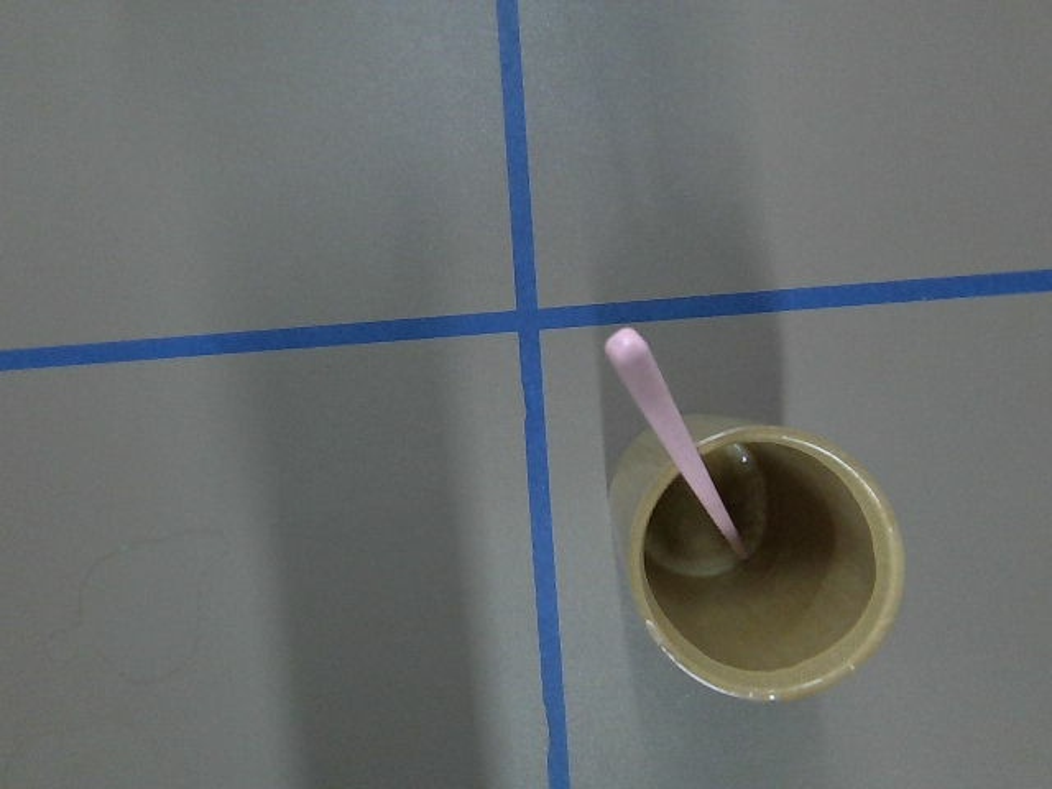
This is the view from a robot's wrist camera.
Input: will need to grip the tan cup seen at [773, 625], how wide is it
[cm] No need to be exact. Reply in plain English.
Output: Measured across, the tan cup seen at [773, 625] comes to 8 cm.
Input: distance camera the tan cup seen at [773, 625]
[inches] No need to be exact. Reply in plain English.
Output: The camera sees the tan cup seen at [773, 625] at a depth of 10 in.
